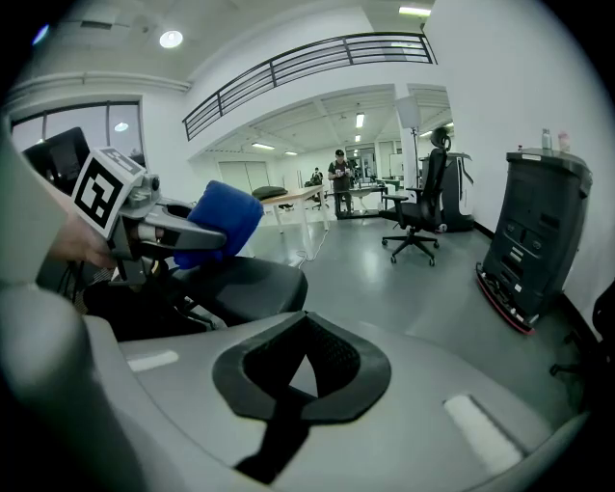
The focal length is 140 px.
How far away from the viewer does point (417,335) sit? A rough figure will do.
0.7m
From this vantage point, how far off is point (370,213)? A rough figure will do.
2.7m
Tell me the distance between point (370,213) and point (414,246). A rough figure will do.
1.3m
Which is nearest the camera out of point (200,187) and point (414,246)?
Point (414,246)
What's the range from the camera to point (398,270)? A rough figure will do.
1.2m
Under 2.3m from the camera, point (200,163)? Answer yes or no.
No
